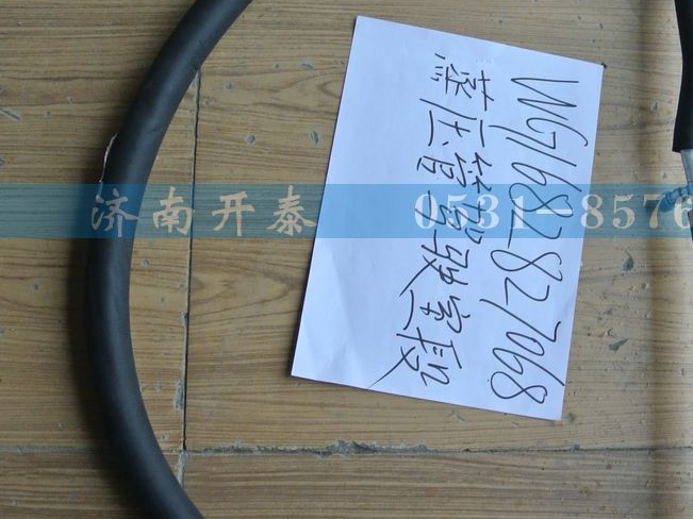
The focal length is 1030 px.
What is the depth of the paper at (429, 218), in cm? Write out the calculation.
Edges: (490, 42), (423, 401)
True size: about 29.1 cm
Size in pixels = sqrt((490 - 423)^2 + (401 - 42)^2) = 365 px
Distance from the camera = focal length * true size / size in pixels = 1030 * 29.1 / 365 = 82.1 cm
